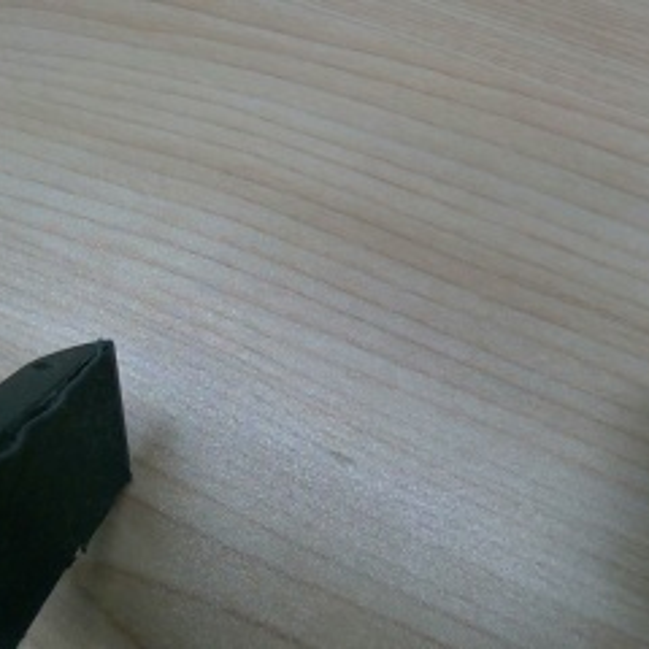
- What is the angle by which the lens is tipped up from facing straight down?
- 27°.
